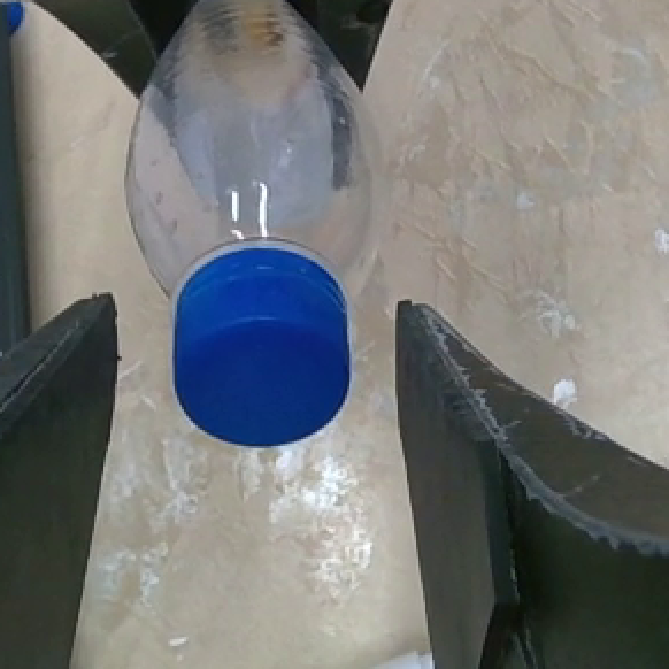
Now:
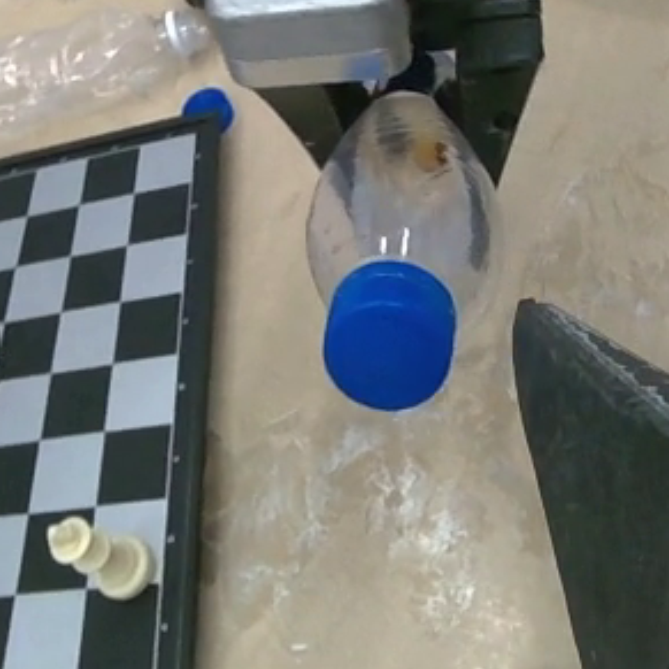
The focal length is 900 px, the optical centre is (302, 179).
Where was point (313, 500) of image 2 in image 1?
[175, 466]
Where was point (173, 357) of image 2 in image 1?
out of view
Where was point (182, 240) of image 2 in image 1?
out of view
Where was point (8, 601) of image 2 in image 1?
out of view
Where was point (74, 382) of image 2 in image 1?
out of view
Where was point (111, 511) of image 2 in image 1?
out of view
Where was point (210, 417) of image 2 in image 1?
hidden
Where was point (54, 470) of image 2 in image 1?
out of view
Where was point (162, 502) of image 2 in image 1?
out of view
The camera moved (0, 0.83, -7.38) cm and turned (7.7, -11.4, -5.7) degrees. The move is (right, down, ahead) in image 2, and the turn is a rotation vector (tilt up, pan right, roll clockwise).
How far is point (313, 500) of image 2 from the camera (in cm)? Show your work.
In image 1: (175, 466)
Lens distortion: small
With the camera's turn undone = (175, 466) rotated by (-7.7, 11.4, 5.7) degrees = (318, 596)
Parallax in y = 596 - 500 = 96 px
Pixels from centre = 596 - 179 = 417 px
Depth = (focal length * move down - pixels from centre * move ahead) / parallax = (900 * 0.83 - 417 * (-7.38)) / 96 = (747 - (-3077.46)) / 96 = 3824.46 / 96 = 39.8 cm
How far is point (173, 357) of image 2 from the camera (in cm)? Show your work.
In image 1: out of view, so can't triangulate
Depth: about 44.1 cm
